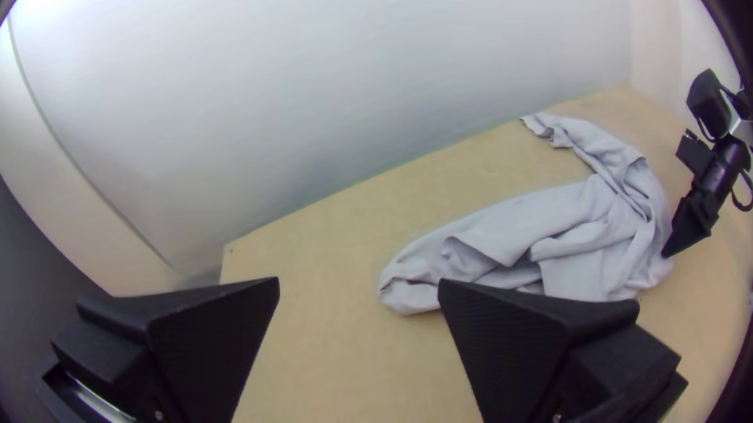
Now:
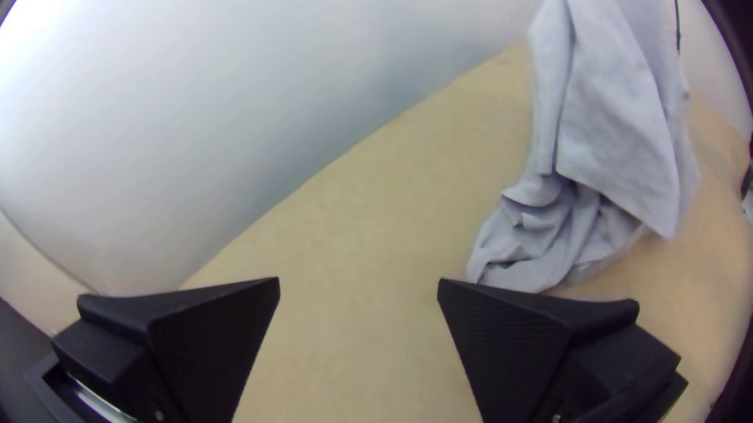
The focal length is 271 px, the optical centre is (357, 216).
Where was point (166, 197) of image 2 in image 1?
[239, 150]
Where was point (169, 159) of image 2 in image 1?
[253, 114]
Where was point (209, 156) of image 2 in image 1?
[295, 121]
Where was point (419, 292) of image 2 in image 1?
hidden
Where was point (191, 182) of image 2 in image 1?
[270, 142]
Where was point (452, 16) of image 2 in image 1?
[546, 49]
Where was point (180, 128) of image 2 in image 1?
[274, 87]
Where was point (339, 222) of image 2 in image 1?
[421, 217]
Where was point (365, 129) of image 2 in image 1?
[447, 134]
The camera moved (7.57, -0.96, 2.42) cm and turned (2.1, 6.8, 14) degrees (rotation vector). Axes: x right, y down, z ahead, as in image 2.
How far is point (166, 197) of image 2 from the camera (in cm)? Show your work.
Same point in image 1: (239, 150)
Lens distortion: too large to triangulate
Estimated depth ≈ 49.7 cm
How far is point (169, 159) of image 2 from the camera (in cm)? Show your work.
Same point in image 1: (253, 114)
Lens distortion: too large to triangulate
Estimated depth ≈ 45.7 cm
